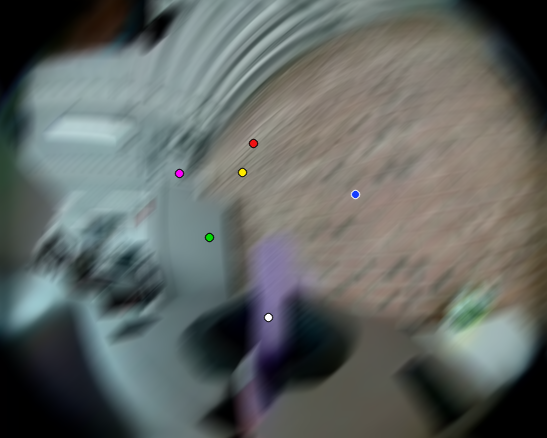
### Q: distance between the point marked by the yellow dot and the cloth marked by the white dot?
102.4cm.

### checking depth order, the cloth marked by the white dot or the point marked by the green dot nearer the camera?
The cloth marked by the white dot.

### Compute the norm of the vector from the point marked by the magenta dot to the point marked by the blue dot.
161.3cm.

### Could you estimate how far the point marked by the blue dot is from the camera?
44.6cm.

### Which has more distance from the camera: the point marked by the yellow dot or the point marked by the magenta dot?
The point marked by the magenta dot.

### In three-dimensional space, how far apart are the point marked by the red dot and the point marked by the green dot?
75.3cm.

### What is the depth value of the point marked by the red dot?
87.2cm.

